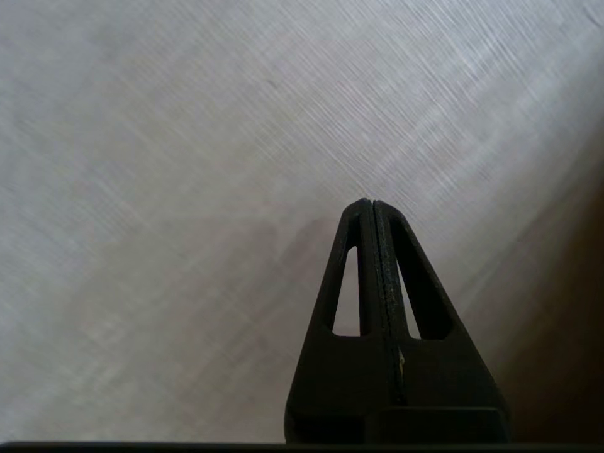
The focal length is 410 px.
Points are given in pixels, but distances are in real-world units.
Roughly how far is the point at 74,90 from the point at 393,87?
0.145 m

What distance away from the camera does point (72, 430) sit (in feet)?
0.786

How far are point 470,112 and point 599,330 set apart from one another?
162mm

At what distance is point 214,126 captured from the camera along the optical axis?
0.198 m

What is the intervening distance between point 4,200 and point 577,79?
286 millimetres

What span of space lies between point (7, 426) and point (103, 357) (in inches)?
2.69

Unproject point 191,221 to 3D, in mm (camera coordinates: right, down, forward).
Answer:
(-55, -2, 210)

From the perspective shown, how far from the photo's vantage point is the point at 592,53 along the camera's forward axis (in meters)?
0.195

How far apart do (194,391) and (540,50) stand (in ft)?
0.845

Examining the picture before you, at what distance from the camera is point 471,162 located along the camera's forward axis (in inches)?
8.17

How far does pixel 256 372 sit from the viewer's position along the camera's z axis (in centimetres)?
23.5

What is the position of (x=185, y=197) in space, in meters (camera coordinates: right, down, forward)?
(-0.057, -0.014, 0.206)

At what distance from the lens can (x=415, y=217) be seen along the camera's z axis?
0.213 m

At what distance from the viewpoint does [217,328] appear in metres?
0.227

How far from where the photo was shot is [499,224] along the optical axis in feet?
0.711

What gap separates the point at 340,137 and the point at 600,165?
0.144 metres

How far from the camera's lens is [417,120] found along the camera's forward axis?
0.201 meters

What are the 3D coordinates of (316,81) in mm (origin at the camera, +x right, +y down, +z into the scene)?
(6, -68, 194)
